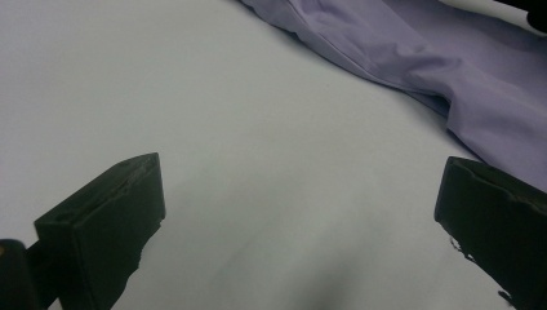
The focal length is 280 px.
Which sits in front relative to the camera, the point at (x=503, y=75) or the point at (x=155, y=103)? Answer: The point at (x=155, y=103).
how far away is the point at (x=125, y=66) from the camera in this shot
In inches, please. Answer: 8.2 inches.
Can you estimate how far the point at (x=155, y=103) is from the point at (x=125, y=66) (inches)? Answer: 2.0 inches.
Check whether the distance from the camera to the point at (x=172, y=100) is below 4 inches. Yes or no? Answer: No.
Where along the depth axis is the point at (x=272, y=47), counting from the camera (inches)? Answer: 9.8 inches.
